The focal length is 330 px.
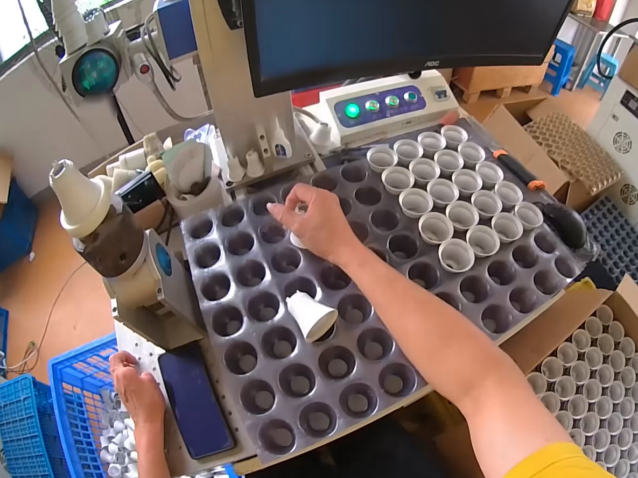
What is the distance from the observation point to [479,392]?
285mm

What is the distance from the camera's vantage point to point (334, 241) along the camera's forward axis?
40.9 cm

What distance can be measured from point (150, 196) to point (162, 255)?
207 millimetres

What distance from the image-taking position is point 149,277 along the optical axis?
1.131 ft

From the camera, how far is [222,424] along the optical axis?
37.8 centimetres

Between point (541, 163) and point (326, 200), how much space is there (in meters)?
1.316

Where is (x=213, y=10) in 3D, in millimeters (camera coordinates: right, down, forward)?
(-155, -285, 338)

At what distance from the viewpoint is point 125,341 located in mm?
458

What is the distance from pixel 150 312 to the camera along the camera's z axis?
1.396ft

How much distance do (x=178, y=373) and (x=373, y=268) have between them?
0.315 m

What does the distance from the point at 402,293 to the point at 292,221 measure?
0.164 metres

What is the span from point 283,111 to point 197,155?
0.165 m

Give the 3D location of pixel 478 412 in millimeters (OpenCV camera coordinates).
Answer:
(150, 179, 271)

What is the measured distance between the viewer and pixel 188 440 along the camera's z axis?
1.197ft

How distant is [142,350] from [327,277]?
32.0cm

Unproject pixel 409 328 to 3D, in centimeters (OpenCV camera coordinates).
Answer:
(9.7, 10.0, 34.6)

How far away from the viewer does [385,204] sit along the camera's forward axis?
514mm

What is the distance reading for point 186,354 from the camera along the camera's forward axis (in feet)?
1.422
